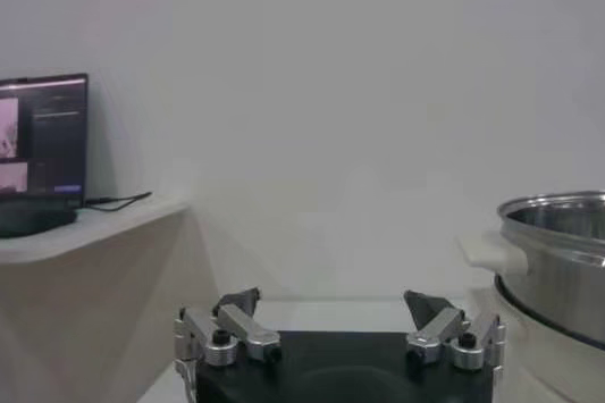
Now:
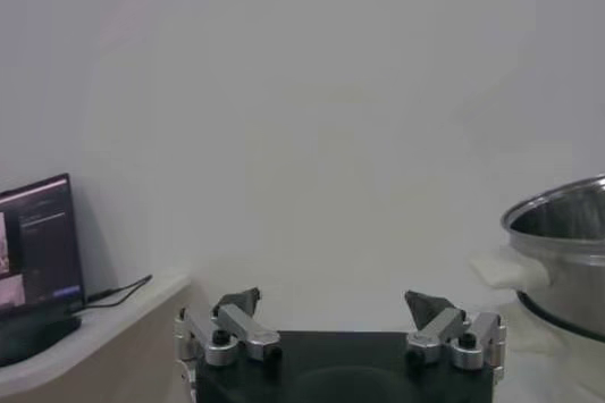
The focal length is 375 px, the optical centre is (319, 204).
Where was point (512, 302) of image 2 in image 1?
[490, 286]
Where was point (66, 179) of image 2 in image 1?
[85, 80]
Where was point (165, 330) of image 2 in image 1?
[157, 246]
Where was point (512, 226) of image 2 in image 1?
[507, 215]
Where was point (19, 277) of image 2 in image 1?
[25, 165]
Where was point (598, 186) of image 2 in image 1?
[601, 201]
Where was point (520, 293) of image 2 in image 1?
[497, 276]
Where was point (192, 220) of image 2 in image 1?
[200, 148]
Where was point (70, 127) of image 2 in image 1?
[99, 28]
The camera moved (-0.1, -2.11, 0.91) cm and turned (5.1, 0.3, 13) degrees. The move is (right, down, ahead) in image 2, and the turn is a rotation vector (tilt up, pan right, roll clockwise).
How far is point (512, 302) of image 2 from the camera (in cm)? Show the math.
Match in image 1: (490, 286)
Lens distortion: small
Without the rotation = (490, 286) rotated by (-5.1, -0.3, -13) degrees = (509, 280)
Shift in y = 280 - 302 = -22 px
Pixels from centre = 280 - 204 = 76 px
Depth = (focal length * move down - pixels from centre * move ahead) / shift = (375 * (-2.11) - 76 * 0.91) / (-22) = (-791.25 - 69.16) / (-22) = -860.41 / (-22) = 39.1 cm
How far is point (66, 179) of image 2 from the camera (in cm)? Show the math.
Match in image 1: (85, 80)
Lens distortion: small
Without the rotation = (85, 80) rotated by (-5.1, -0.3, -13) degrees = (69, 170)
Shift in y = 170 - 179 = -9 px, too small to triangulate
Depth ≈ 71.7 cm
